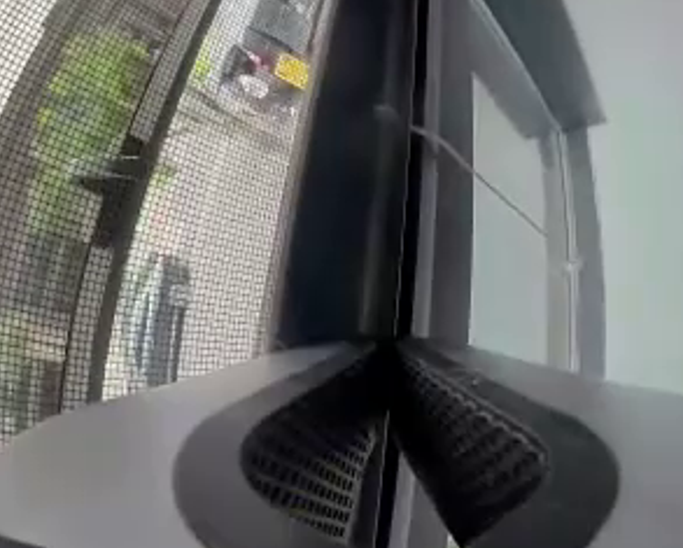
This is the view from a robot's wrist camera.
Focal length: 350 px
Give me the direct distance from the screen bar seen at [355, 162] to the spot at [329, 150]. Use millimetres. The screen bar seen at [355, 162] and the spot at [329, 150] sit about 10 mm from each other.
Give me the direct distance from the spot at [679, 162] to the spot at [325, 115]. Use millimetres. The spot at [679, 162] and the spot at [325, 115] sit about 960 mm from each other.
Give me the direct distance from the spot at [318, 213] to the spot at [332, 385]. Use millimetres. The spot at [318, 213] and the spot at [332, 385] sit about 58 mm from each other.
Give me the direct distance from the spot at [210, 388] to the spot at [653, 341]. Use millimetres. The spot at [210, 388] and the spot at [653, 341] sit about 952 mm from each other.
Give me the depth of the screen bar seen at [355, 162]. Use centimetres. The screen bar seen at [355, 162] is at a depth of 12.4 cm.
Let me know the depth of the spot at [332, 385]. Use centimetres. From where the picture was taken, the spot at [332, 385] is about 9.2 cm away.
